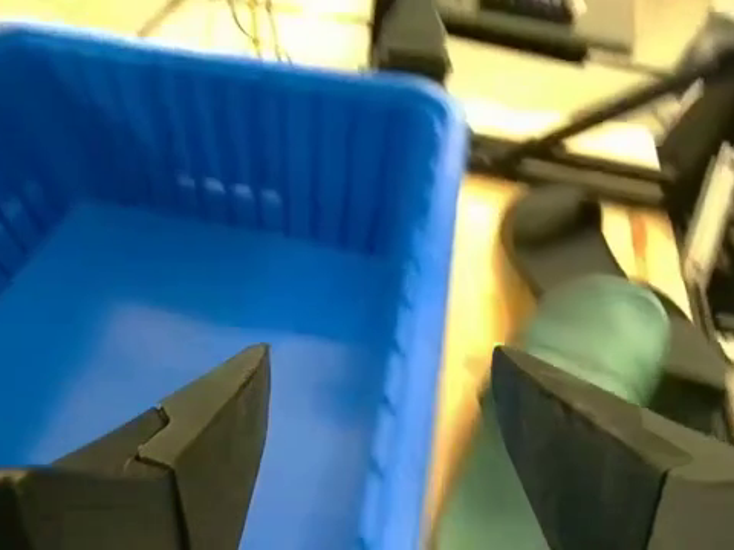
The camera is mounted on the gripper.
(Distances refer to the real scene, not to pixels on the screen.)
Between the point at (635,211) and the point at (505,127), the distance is 20 cm.
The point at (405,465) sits 22 cm from the camera.
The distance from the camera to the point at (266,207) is 52 cm.
